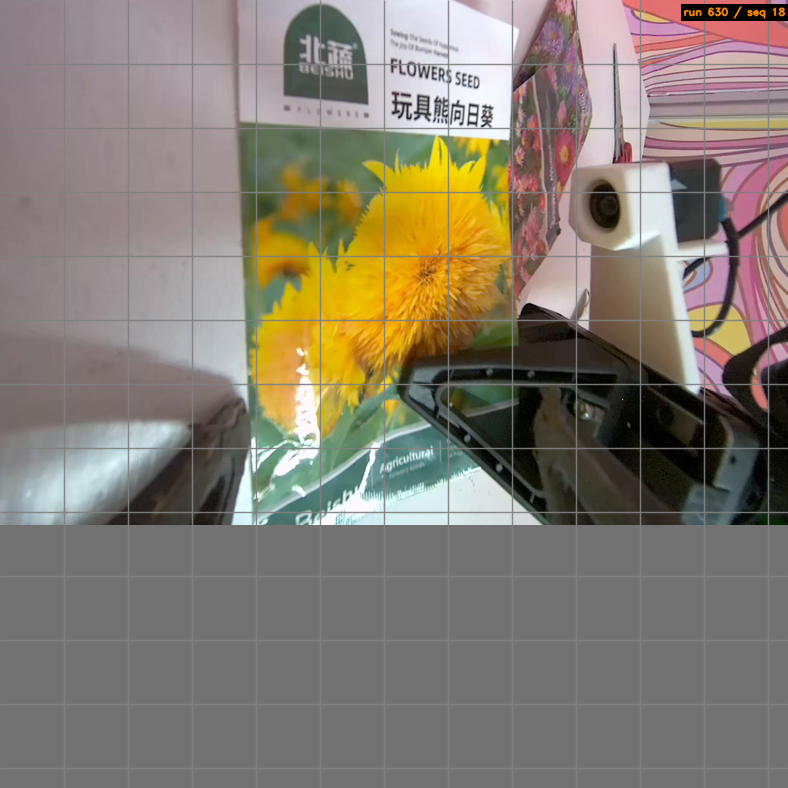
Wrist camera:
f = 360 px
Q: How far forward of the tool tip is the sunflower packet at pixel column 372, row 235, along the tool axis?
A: About 43 millimetres, forward only.
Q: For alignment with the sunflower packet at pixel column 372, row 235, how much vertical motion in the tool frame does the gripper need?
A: Moving 28 millimetres up aligns it.
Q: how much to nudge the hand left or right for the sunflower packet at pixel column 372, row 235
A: It comes to 5 millimetres left.
